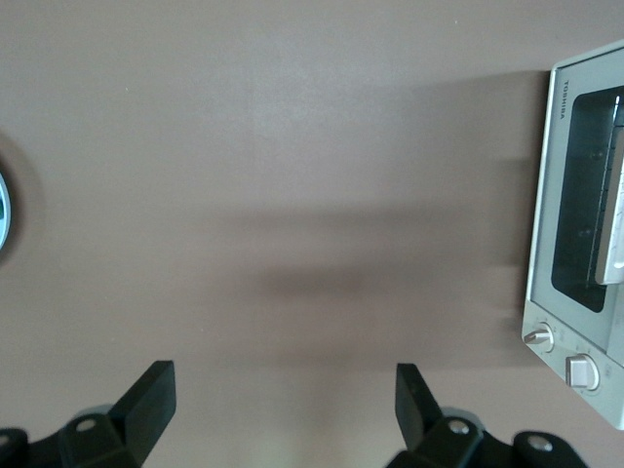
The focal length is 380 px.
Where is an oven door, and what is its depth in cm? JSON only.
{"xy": [583, 228], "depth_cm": 41.2}
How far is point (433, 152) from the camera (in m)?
0.494
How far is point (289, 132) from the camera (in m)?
0.486
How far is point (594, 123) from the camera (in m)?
0.389
